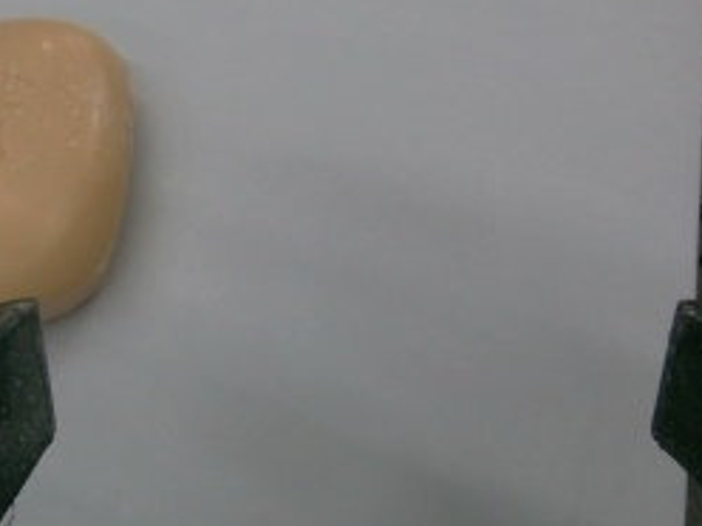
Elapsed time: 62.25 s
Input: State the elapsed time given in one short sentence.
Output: The elapsed time is 62.25 s.
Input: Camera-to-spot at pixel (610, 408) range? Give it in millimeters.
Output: approximately 141 millimetres
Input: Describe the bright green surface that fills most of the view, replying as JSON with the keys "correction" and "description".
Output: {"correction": "The surface is not bright green; it is grey.", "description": "A plain, smooth-looking grey surface"}
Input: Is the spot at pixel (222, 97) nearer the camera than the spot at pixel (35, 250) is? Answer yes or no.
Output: no
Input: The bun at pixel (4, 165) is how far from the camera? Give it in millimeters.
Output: approximately 129 millimetres
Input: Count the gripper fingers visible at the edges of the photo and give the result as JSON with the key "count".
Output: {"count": 2}
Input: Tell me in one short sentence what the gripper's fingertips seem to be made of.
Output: They seem to be made of a dark rubber or plastic.
